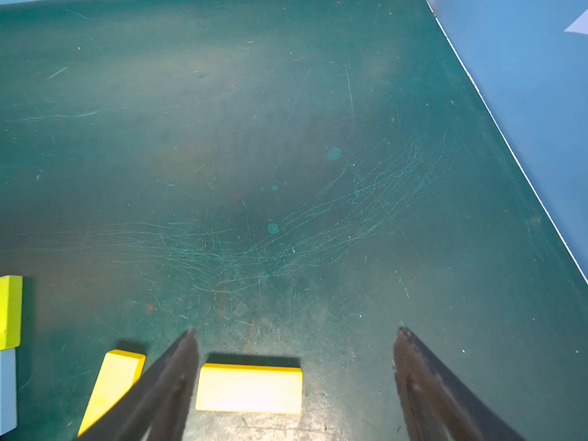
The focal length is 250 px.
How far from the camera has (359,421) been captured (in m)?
0.240

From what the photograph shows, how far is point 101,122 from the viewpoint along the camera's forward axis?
301mm

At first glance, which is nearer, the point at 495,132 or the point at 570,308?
the point at 570,308

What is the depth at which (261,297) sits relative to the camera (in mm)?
262

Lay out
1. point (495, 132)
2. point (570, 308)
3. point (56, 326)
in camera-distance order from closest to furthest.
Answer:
point (56, 326) → point (570, 308) → point (495, 132)

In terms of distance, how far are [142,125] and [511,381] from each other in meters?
0.494

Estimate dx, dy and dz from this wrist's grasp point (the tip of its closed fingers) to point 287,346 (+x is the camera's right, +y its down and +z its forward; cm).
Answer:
(-0.6, 7.0, 15.5)

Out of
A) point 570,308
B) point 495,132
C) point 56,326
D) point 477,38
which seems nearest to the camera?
point 56,326

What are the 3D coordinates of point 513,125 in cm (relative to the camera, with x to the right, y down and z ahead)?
(34.3, -13.8, 38.6)

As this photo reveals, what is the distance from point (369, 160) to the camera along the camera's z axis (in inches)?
12.61

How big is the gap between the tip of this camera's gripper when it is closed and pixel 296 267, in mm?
177

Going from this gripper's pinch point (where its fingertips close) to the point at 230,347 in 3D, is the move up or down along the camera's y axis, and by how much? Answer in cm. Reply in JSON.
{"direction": "down", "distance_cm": 6.9}

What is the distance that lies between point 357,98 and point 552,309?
13.07 inches

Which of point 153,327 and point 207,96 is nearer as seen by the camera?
point 153,327

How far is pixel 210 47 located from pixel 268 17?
0.348 ft

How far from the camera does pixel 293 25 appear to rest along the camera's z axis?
0.375m

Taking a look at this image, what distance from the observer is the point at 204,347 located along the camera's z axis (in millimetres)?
245

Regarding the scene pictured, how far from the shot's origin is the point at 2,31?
326mm

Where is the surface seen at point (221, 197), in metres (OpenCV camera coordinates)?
(-0.086, -0.026, 0.288)

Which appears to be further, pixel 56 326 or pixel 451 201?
pixel 451 201

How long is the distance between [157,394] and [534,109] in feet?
1.699

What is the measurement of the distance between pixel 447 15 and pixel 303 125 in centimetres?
37.0

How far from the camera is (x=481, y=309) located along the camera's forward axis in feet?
0.918

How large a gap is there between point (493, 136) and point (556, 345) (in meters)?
0.247

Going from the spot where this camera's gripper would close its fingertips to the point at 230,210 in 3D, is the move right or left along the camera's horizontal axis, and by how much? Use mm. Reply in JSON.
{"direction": "left", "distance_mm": 73}

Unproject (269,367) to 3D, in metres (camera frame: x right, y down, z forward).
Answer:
(-0.024, 0.130, 0.238)

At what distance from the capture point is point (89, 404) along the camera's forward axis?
0.701ft
